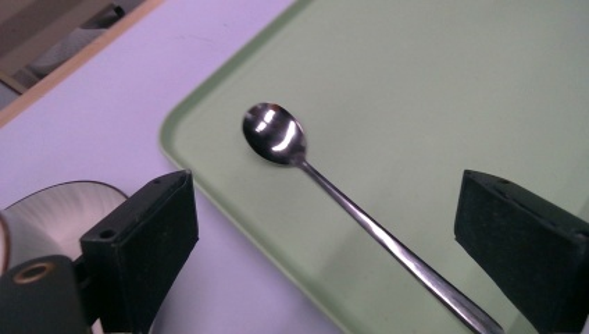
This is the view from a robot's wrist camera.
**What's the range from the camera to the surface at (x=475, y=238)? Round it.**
approx. 0.09 m

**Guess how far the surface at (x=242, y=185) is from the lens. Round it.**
approx. 0.20 m

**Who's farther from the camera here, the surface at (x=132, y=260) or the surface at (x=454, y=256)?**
the surface at (x=454, y=256)

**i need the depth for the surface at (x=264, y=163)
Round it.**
approx. 0.20 m

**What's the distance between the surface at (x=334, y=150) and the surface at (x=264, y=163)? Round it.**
approx. 0.05 m

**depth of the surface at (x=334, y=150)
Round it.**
approx. 0.19 m

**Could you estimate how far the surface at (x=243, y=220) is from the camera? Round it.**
approx. 0.19 m

